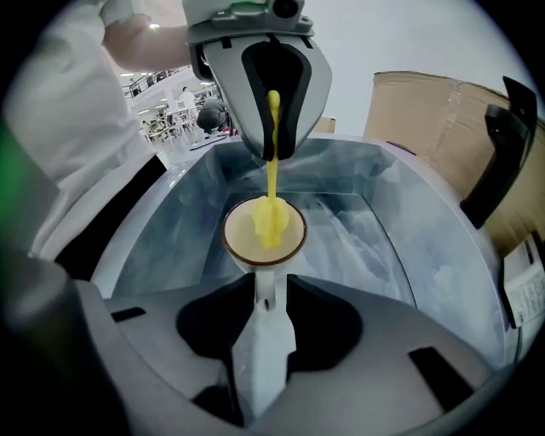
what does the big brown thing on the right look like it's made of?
it looks like it's made of cardboard.
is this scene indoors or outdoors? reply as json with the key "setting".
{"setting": "indoors"}
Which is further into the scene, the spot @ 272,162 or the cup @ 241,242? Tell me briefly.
That's the cup.
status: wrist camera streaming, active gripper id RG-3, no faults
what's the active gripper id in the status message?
the active gripper id is RG-3.
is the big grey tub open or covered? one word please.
open
